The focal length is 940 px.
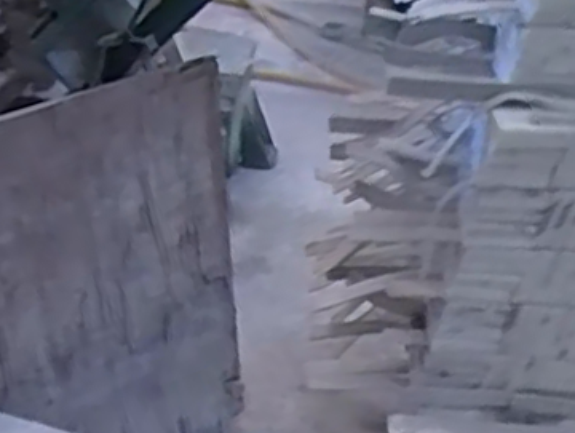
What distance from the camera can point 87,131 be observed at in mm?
1460

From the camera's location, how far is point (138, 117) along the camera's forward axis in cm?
151.4

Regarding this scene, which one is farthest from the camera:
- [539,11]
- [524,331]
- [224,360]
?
[224,360]

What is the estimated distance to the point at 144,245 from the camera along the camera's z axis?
5.211 feet

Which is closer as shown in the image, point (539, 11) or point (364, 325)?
point (539, 11)

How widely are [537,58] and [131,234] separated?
70.1 centimetres

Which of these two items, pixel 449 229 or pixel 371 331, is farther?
pixel 371 331

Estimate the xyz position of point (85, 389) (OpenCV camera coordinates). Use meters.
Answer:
(-0.346, 0.296, 1.602)

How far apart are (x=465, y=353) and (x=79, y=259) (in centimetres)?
65.4

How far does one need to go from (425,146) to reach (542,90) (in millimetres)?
274

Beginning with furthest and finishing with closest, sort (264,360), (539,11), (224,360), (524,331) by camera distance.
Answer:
(264,360) > (224,360) > (524,331) > (539,11)

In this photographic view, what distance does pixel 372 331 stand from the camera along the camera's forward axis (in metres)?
1.809

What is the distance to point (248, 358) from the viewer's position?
2.156m

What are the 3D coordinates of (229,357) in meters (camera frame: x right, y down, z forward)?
(-0.112, 0.268, 1.797)

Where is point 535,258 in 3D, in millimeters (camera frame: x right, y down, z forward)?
(385, 64, 1488)

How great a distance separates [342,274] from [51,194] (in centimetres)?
58.9

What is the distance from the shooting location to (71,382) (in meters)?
1.575

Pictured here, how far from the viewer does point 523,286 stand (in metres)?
1.517

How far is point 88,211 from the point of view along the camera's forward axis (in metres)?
1.488

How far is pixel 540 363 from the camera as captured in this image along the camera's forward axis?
1.590m

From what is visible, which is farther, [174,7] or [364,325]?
[364,325]

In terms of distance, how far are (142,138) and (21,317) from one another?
34.6 cm

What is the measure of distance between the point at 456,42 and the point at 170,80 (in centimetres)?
53.7
